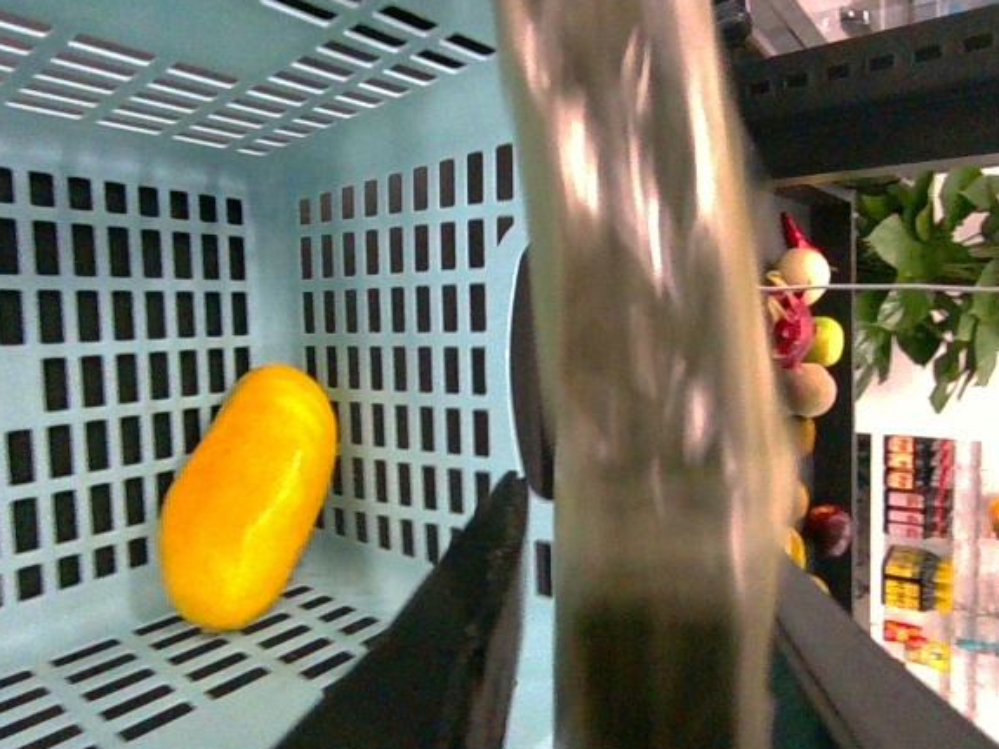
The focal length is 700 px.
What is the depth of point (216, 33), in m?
0.217
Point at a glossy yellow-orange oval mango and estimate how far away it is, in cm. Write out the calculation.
Position in the image: (247, 494)
Endpoints: (186, 619), (308, 376)
Size in the image = sqrt((308 - 186)**2 + (619 - 376)**2) = 272 px
True size ~ 11.3 cm
Depth = focal length * true size / size in the image = 700 * 11.3 / 272 = 29.1 cm
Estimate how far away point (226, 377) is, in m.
0.339
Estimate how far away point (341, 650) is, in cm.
29.0
